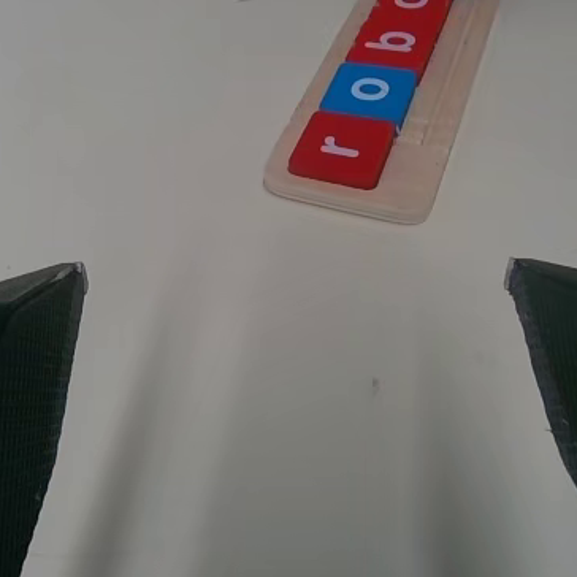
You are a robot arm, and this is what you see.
1. I need the width of the blue tile located at x=363, y=91.
A) 3.0 centimeters B) 1.7 centimeters
A
2. Give me the range from the camera to the blue tile located at x=363, y=91.
A) 82.4 centimeters B) 53.6 centimeters C) 22.7 centimeters D) 34.8 centimeters
C
